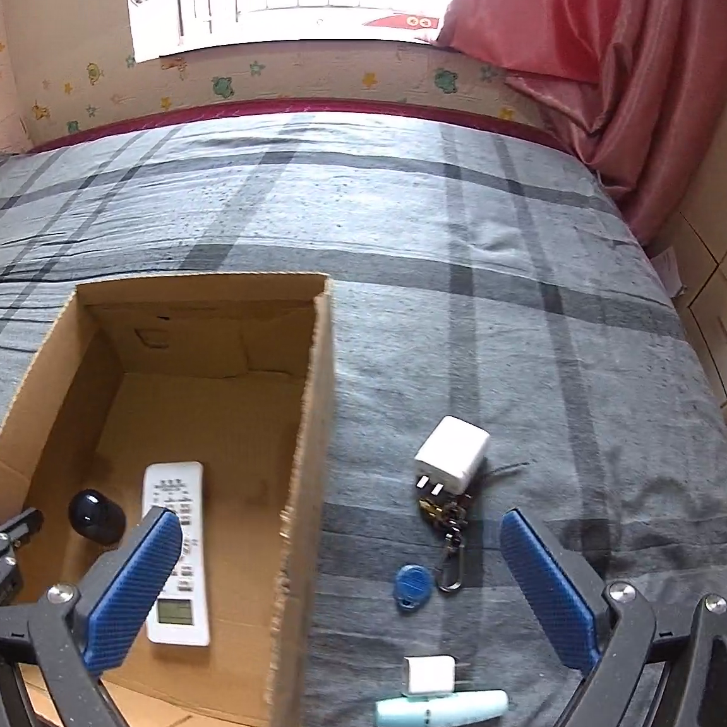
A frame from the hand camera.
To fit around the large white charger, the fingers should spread 0.045 m.
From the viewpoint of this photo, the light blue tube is 0.179 m away.
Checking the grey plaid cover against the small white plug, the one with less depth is the small white plug.
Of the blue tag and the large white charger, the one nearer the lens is the blue tag.
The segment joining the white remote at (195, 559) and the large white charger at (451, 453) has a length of 0.200 m.
